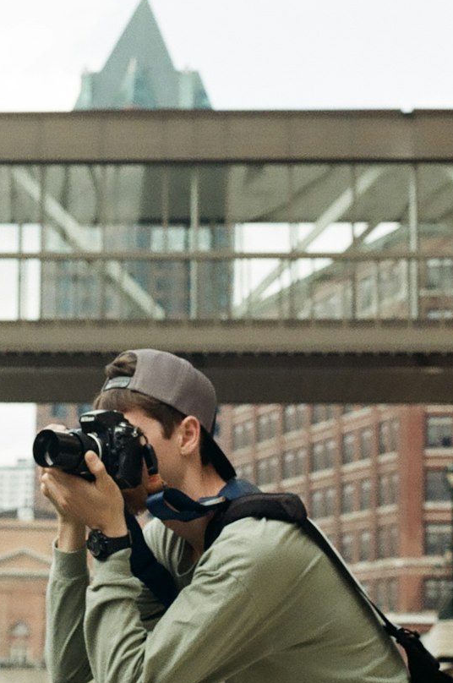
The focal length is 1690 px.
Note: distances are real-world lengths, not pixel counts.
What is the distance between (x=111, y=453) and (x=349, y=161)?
98.1 ft

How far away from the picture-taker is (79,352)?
1233 inches

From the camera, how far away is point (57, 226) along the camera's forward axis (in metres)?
32.9

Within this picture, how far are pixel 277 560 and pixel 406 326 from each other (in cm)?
2790

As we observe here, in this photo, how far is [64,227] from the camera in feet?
108

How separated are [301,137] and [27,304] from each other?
242 inches

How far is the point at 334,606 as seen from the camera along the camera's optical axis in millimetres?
3028

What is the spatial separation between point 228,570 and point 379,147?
98.3ft

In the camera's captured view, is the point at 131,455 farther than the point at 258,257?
No

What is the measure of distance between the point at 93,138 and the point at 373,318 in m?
6.65

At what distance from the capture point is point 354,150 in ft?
107

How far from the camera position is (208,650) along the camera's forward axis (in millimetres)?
2848

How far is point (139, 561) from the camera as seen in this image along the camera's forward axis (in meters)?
3.30

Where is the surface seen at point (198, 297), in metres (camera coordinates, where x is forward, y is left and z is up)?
(31.68, 0.53, 0.83)

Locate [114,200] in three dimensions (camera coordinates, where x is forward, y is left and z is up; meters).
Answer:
(32.87, 2.17, 2.72)

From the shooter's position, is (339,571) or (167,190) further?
(167,190)

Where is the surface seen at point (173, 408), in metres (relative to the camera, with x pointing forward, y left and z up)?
(3.17, 0.10, -0.13)

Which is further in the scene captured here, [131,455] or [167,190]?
[167,190]

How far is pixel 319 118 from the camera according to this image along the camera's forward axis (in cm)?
3280

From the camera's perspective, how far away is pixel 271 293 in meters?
31.7

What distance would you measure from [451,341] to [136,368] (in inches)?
1094
